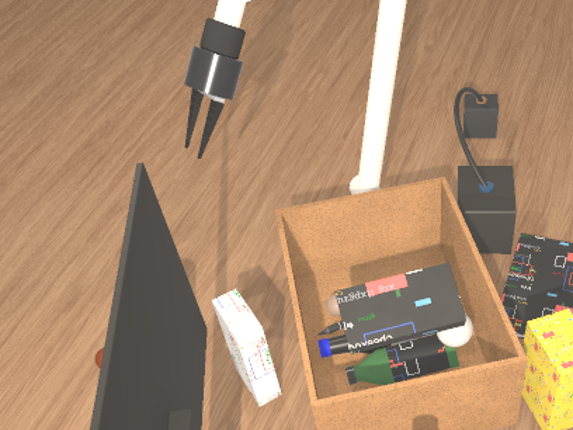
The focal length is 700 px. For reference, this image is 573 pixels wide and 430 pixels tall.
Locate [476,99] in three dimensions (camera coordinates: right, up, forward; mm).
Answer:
(412, 249, 1512)

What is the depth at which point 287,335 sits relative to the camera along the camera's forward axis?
1227 mm

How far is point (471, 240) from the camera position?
43.04 inches

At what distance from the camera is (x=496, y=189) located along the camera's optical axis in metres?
1.261

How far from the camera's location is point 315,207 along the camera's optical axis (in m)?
1.211

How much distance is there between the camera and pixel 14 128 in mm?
1830

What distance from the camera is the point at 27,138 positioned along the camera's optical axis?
1.791 metres

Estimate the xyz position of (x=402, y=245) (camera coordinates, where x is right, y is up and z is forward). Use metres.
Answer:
(0.218, -0.057, 1.301)

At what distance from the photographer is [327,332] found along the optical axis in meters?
1.203

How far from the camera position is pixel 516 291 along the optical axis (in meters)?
1.205

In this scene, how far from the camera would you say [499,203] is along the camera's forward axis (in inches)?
48.55
